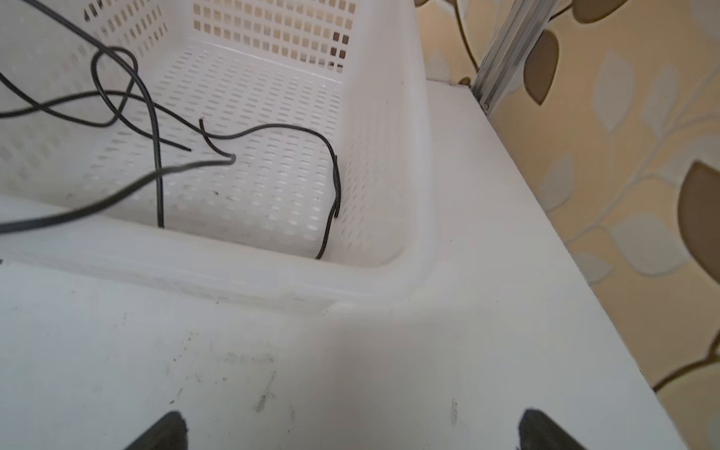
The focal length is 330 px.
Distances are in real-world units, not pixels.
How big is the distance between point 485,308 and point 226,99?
0.292 meters

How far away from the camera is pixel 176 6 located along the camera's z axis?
0.340 m

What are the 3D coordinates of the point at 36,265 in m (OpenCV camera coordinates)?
(-0.194, 0.023, 0.196)

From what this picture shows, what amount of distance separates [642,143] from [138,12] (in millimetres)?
481

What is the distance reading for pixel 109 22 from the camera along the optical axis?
0.265 meters

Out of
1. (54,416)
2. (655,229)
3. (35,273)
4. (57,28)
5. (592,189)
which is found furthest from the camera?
(592,189)

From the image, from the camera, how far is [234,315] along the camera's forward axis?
0.208m

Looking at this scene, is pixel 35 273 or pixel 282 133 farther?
pixel 282 133

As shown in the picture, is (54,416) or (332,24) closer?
(54,416)

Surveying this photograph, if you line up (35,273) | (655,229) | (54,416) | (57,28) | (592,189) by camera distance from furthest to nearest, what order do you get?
(592,189) → (655,229) → (57,28) → (35,273) → (54,416)

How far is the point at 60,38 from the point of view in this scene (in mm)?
221

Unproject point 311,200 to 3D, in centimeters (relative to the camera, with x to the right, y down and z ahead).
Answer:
(-4.0, -1.8, 27.4)

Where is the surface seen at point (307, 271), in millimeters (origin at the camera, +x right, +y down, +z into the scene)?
(-19, 16, 119)

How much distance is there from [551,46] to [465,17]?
11.5 centimetres

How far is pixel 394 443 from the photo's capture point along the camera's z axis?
0.186 metres

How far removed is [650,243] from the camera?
1.053 ft

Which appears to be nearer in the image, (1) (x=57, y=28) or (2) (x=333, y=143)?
(1) (x=57, y=28)

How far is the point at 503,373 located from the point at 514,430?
0.034 m

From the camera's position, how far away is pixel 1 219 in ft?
0.325

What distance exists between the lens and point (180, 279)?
0.110 metres

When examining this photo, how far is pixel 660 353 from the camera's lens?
1.007ft

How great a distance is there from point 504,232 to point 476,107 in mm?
205

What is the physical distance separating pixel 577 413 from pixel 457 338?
9.0 centimetres
